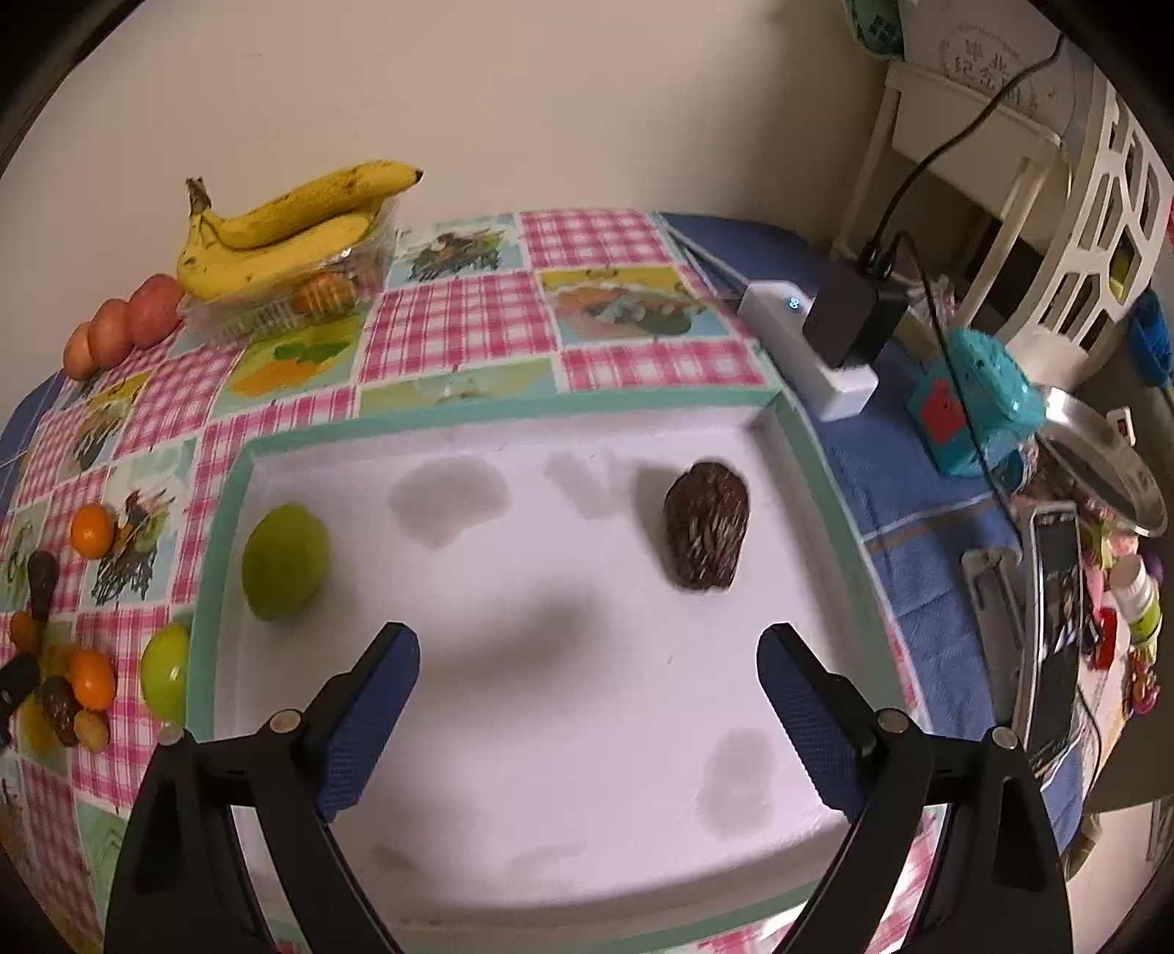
(1) Planning a pinch grasp: is the dark scaly fruit at x=706, y=523 narrower than the 20 mm finger gap?
Solution: No
(2) So how far is the green fruit at x=285, y=560 from the power strip at x=802, y=348? No need to be exact.
Solution: Approximately 307 mm
(3) Hey, which is nearer the camera, the power strip or the white tray?
Solution: The white tray
(4) What distance separates the dark scaly fruit at x=706, y=523 from the camera? No need to be exact.
Solution: Approximately 177 mm
